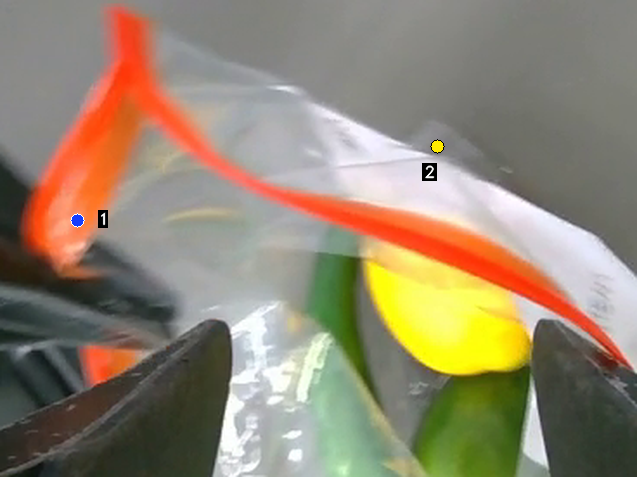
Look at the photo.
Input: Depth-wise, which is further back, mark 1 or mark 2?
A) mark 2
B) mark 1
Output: A
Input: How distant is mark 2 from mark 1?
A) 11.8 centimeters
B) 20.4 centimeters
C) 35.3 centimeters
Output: B
